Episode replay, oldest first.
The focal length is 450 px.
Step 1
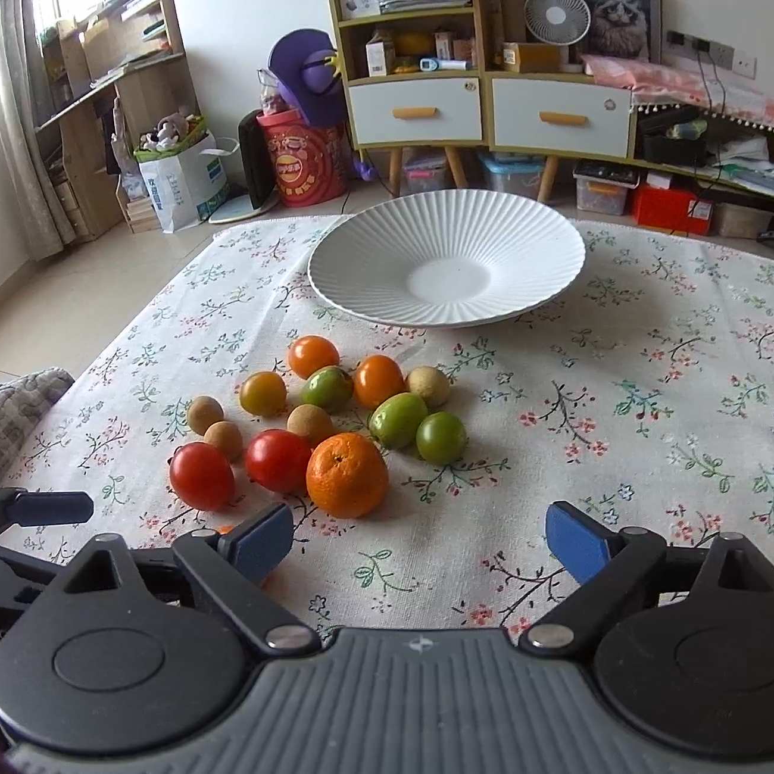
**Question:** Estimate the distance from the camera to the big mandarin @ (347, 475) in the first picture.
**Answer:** Approx. 20.2 cm

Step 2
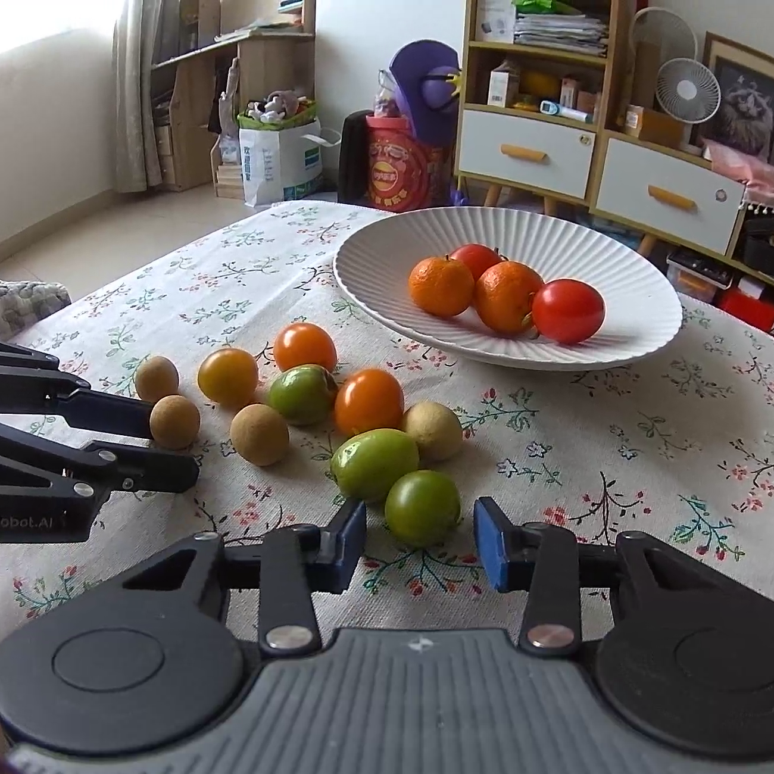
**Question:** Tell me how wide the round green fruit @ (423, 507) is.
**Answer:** Approx. 2.7 cm

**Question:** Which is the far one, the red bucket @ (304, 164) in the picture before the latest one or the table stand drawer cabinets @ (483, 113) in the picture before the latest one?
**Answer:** The red bucket

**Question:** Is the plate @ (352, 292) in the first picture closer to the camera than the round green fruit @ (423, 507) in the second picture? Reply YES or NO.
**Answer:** NO

